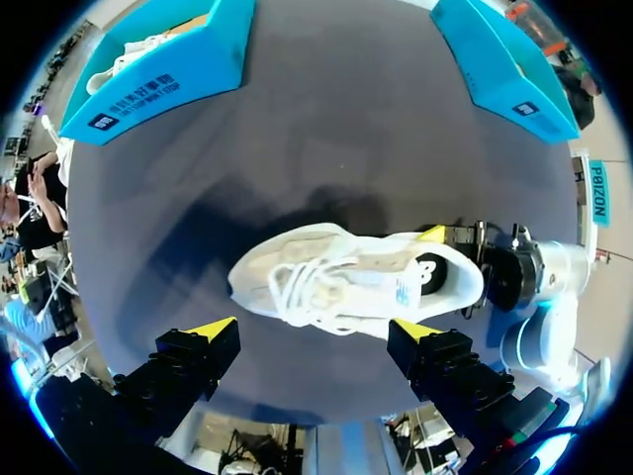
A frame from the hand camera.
If the column index for the white shoe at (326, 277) were accidentally copied from the black insole, would it be too small or too large, with columns numbered left to right? Format: JSON
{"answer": "too large"}
Told to pick the object farther left in the photo, which should the robot choose: the black insole or the white shoe? Format: JSON
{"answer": "the white shoe"}
